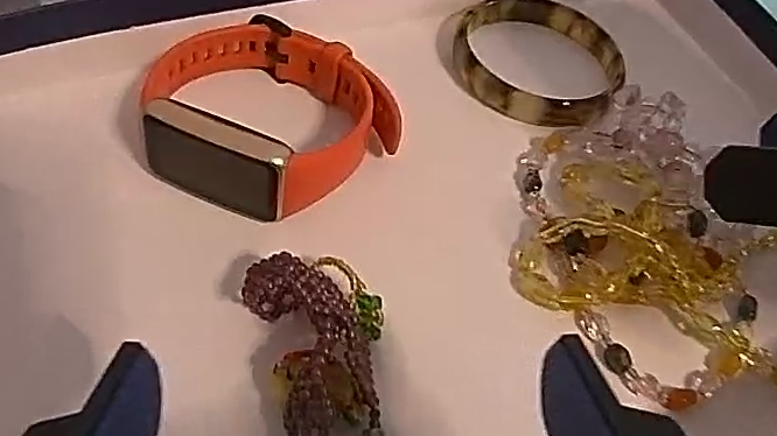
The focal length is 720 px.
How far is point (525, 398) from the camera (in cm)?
16.2
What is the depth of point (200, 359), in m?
0.162
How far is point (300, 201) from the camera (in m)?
0.186
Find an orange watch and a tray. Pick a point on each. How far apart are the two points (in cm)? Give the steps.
Orange watch: pixel (235, 167), depth ≈ 17.7 cm
Tray: pixel (27, 240), depth ≈ 17.8 cm
Gap in the image plane ≈ 6.1 cm
Depth gap = 17.8 - 17.7 = 0.1 cm
Straight-line distance = √(gap in the image plane² + depth gap²) = √(6.1² + 0.1²) = 6.1 cm
